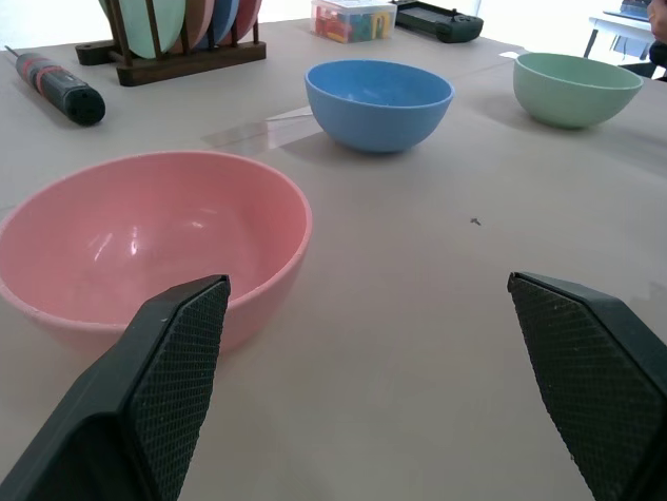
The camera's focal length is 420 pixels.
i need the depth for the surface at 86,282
21.2 centimeters

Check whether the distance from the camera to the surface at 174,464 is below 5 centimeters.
No

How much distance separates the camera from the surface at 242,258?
24.1 centimeters

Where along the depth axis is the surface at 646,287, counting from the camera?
26.1 centimeters

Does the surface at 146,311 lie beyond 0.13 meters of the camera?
No

